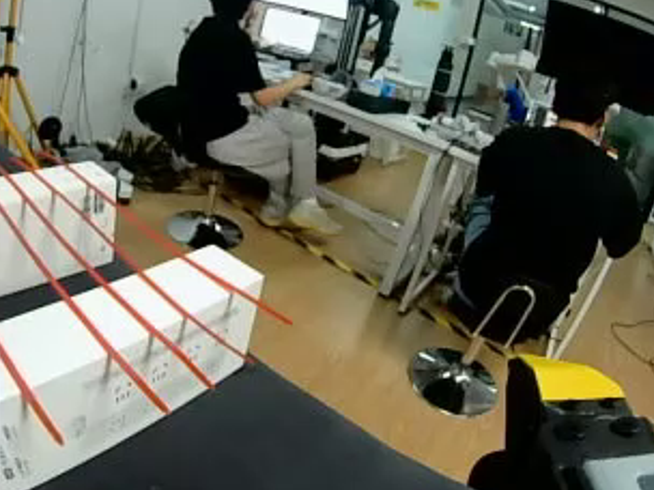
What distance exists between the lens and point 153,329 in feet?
0.925

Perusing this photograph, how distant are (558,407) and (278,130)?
1.957m

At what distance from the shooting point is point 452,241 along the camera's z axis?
7.758ft

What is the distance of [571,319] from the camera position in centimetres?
216.4

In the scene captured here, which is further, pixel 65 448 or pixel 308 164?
pixel 308 164

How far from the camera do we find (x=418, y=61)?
5323 mm

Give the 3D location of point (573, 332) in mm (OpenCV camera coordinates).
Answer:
(983, 378, 1599)

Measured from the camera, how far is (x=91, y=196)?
43.1 cm

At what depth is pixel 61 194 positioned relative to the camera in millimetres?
391

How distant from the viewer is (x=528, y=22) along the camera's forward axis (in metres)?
4.739

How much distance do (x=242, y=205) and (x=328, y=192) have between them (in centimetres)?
48.9

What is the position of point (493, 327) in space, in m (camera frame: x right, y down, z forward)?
(0.522, 0.269, 1.339)

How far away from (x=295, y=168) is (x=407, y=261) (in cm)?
67.0

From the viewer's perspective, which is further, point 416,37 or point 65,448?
point 416,37

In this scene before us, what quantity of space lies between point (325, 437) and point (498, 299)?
3.444 ft

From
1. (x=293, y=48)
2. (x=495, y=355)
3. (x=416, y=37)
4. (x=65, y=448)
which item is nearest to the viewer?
(x=65, y=448)

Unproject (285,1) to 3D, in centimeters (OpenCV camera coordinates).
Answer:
(-20.6, -136.9, 229.2)

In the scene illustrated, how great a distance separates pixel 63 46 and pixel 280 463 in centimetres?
270.1

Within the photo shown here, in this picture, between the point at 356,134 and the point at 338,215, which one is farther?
the point at 356,134

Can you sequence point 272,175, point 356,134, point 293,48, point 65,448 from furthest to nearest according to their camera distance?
1. point 356,134
2. point 293,48
3. point 272,175
4. point 65,448

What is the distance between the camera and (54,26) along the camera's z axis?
2037 millimetres

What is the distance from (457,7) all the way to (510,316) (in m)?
4.943

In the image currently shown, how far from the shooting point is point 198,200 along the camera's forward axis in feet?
7.951
